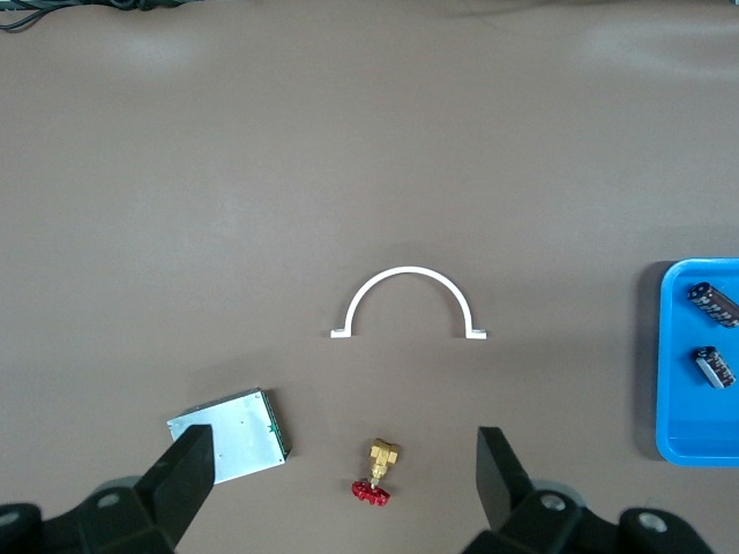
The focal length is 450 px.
How much depth separates the spot at (189, 519) from the spot at (286, 52)?
A: 44.9 cm B: 14.8 cm C: 78.2 cm D: 25.8 cm
A
Estimate how far from the lens the spot at (135, 406) is.
A: 61.2 cm B: 35.2 cm
A
Looking at this photo, what's the depth of the spot at (464, 345)?
A: 35.1 cm B: 59.3 cm
B
Tell me how far into the scene the spot at (164, 184) sits, measured from the camera.
A: 59.4 cm B: 106.5 cm
A
What's the camera's distance to the spot at (282, 491)?
A: 126.7 cm B: 61.2 cm C: 542.8 cm D: 262.3 cm
B
Estimate the camera's range to the spot at (665, 181).
A: 57.3 cm B: 89.2 cm
A
What's the spatial distance between the spot at (286, 52) and the spot at (135, 406)?
A: 74.2 cm B: 151.7 cm C: 106.1 cm D: 51.9 cm
D
